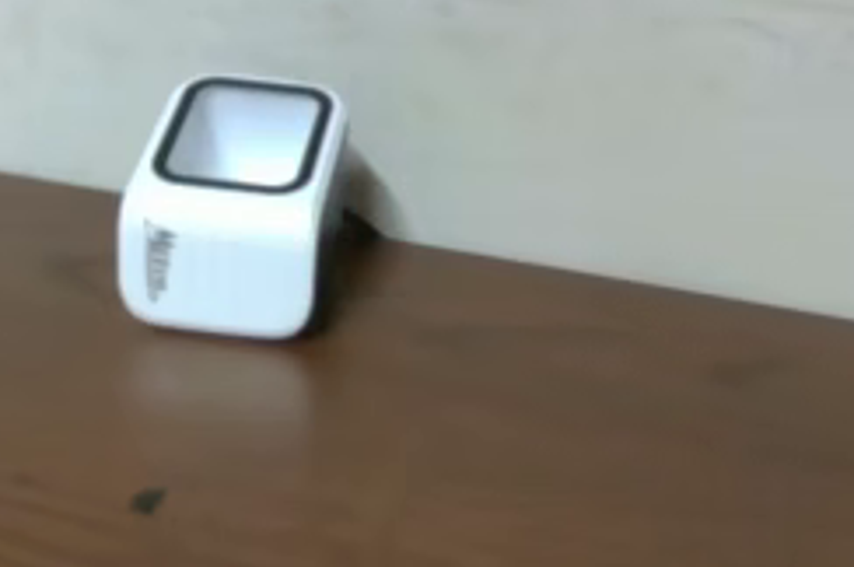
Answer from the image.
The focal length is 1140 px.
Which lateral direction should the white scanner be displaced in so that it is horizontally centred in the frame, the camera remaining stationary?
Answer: Right.
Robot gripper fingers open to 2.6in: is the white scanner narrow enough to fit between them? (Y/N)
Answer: N.
